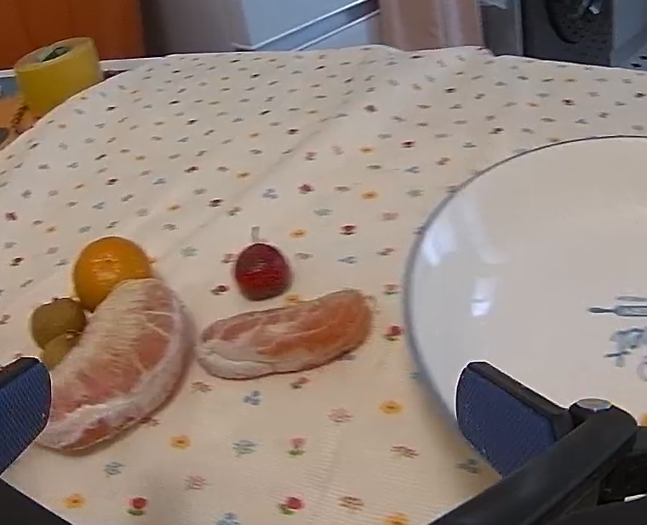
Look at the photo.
Depth-wise, the point at column 452, row 219 or the point at column 202, row 91: which comes first?
Answer: the point at column 452, row 219
The point at column 146, row 126 to the point at column 601, row 48, how far, in m? A rough figure will do.
Answer: 1.87 m
how far the point at column 202, row 91 from the point at column 637, row 410
Give it in m. A rough figure will do.
Answer: 0.41 m
camera to the point at column 601, row 48 distance pls
Give it in m. A rough figure will do.
Answer: 1.88 m
Where along the depth axis is the point at column 146, row 126, counting from the camera, in m? A rough figure will do.
Answer: 0.46 m
Report the depth value at the point at column 455, row 115. Give it in m. A rough figure will do.
Answer: 0.41 m
How far is the point at column 637, row 410 from where the picture was taken, in m? A rough figure will do.
Answer: 0.21 m
